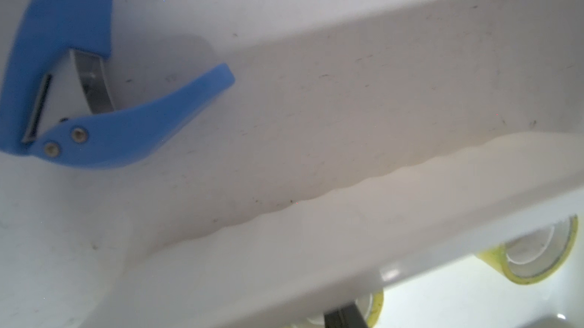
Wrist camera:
<question>Lateral shift needed to align the end effector with the tape roll seen at (x=528, y=258)?</question>
<answer>Right 10.9 cm.</answer>
<question>How far do the arm's fingertips sit from the blue tape cutter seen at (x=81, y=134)?</question>
<answer>About 8.6 cm.</answer>
<question>Would the hand remain short of the tape roll seen at (x=528, y=258) following a 5 cm forward move along its axis? Write 1 for yes and 0 for no.</question>
<answer>0</answer>
